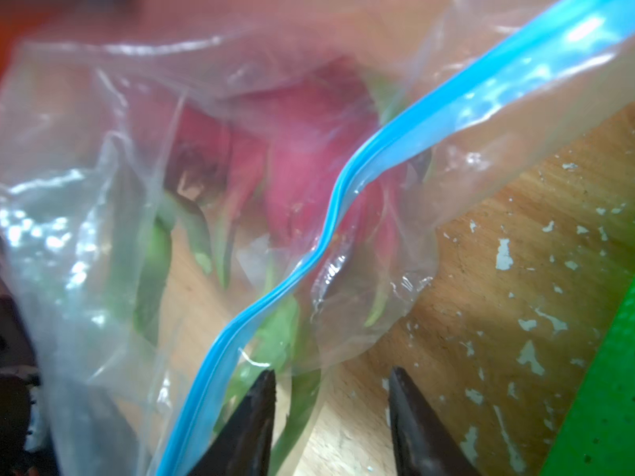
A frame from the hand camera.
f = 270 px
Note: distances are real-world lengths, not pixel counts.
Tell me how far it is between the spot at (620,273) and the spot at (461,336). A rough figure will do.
10 cm
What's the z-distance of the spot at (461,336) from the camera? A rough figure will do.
16 cm
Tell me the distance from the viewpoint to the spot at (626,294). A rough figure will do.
14 cm
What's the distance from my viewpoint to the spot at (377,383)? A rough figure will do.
16 cm
